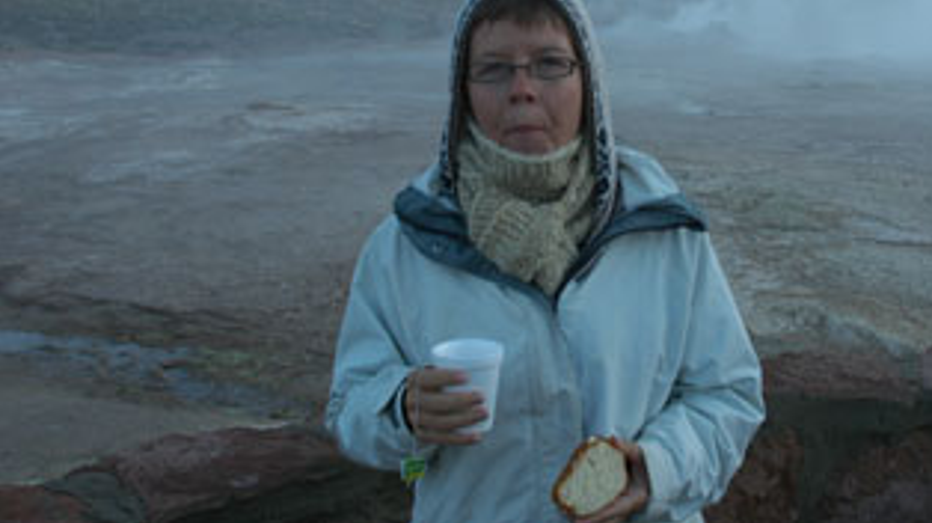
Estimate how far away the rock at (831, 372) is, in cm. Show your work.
Edges: (763, 374), (919, 377)
True span ≈ 32.9 cm
Span in pixels = sqrt((919 - 763)^2 + (377 - 374)^2) = 156 px
Focal length ≈ 950 px
Depth = focal length * true span / span in pixels = 950 * 32.9 / 156 = 200.4 cm
